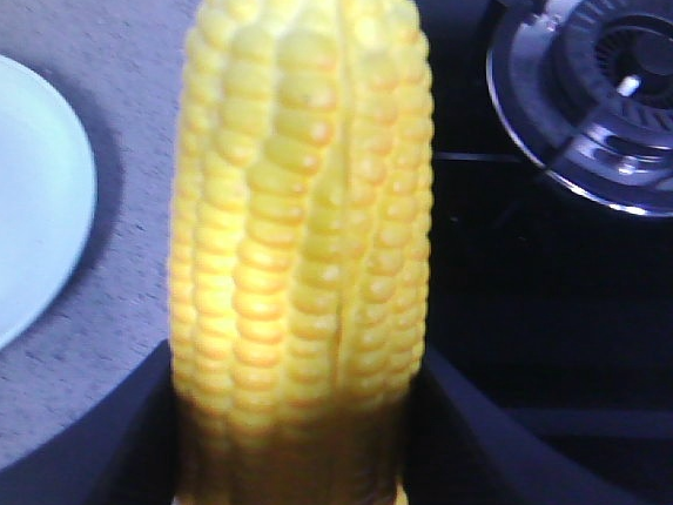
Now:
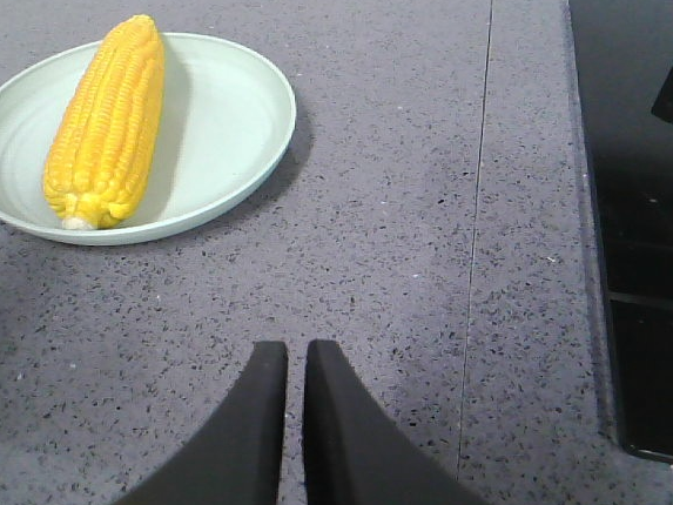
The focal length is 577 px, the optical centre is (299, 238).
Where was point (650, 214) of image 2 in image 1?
[451, 230]
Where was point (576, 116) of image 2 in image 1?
hidden
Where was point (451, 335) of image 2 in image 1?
hidden
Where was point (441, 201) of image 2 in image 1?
hidden
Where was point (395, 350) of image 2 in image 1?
hidden
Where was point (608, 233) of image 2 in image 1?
hidden
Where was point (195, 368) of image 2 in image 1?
hidden
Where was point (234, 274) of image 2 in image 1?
[66, 375]
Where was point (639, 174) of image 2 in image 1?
[444, 179]
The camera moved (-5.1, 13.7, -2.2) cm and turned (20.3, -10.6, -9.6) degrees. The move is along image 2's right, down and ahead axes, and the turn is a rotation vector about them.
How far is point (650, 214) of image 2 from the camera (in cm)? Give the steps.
Same point in image 1: (451, 230)
Lens distortion: small
Without the rotation = (451, 230) rotated by (-20.3, 10.6, 9.6) degrees = (569, 490)
Parallax in y = 490 − 214 = 276 px
Pixels from centre = 490 − 238 = 252 px
Depth = (focal length × move down − pixels from centre × move ahead) ÷ parallax = (577 × 13.7 − 252 × (-2.2)) ÷ 276 = (7904.9 − (-554.4)) ÷ 276 = 8459.3 ÷ 276 = 30.6 cm
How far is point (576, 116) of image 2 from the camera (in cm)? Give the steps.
Same point in image 1: hidden, so can't triangulate
Depth ≈ 37.2 cm
